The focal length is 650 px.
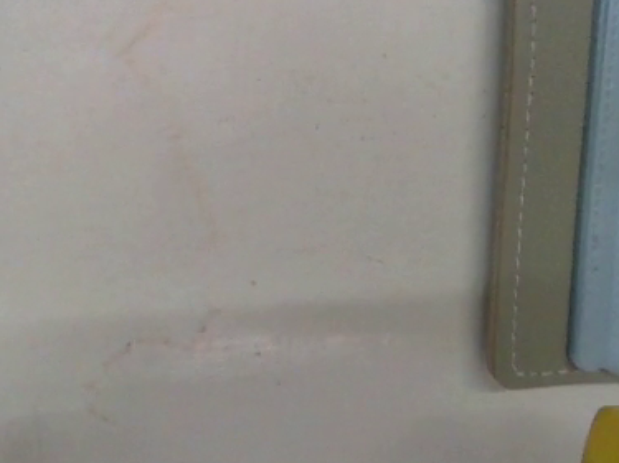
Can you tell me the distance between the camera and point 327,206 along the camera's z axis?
0.126 meters

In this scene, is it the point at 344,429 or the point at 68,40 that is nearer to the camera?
the point at 68,40

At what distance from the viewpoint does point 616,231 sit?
125 mm

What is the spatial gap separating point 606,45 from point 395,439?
0.283 ft

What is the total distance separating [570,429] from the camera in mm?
139

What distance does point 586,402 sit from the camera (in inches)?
5.44

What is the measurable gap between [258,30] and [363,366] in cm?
7.0

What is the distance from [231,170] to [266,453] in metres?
0.062

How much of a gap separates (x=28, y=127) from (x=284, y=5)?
54 millimetres

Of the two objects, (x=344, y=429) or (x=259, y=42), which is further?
(x=344, y=429)

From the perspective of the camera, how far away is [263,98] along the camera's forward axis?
0.120 metres

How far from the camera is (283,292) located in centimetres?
13.1

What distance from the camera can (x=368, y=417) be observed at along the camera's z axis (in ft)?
0.454

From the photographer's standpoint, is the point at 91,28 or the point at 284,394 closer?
the point at 91,28

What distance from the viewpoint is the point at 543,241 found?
0.125 meters

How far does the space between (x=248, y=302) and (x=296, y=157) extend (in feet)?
0.102

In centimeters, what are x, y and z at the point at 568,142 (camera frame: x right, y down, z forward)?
(4.6, -1.6, 12.0)

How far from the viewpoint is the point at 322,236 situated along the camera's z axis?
0.128 metres

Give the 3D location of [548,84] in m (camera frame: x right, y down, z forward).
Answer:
(0.042, -0.026, 0.118)

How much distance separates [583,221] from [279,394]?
0.068m

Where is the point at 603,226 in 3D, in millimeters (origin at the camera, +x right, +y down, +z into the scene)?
(54, -1, 124)
